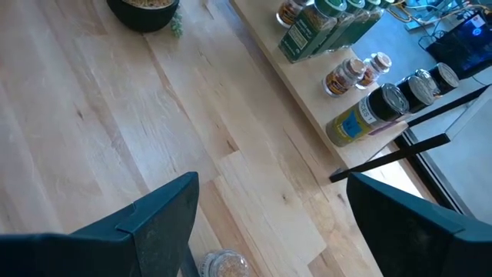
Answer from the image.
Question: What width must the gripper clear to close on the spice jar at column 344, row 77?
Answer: Around 4.0 cm.

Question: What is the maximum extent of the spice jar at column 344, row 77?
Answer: Around 6.7 cm.

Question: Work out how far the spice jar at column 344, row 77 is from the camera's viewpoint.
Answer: Around 38.1 cm.

